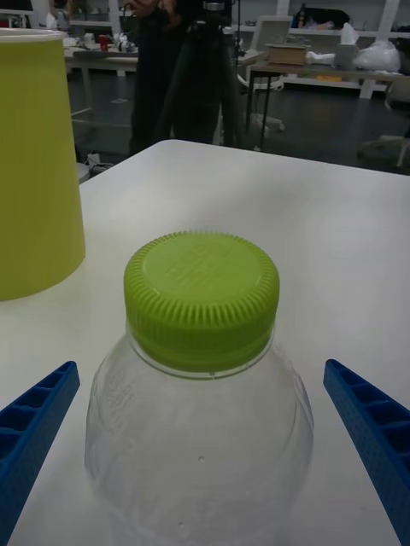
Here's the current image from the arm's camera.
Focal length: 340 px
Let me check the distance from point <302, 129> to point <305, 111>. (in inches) 38.4
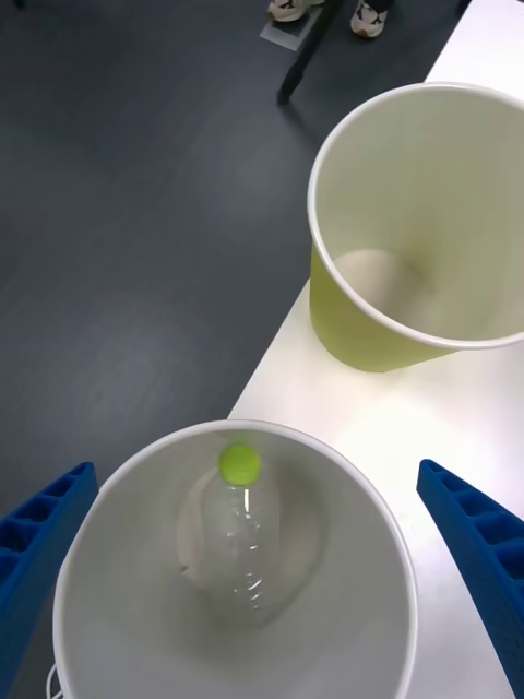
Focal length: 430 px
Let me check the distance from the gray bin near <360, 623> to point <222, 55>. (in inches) 67.6
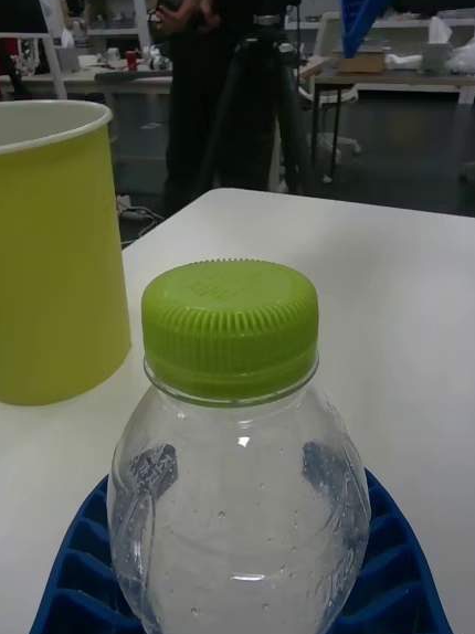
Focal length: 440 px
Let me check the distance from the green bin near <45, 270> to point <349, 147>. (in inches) 151.5
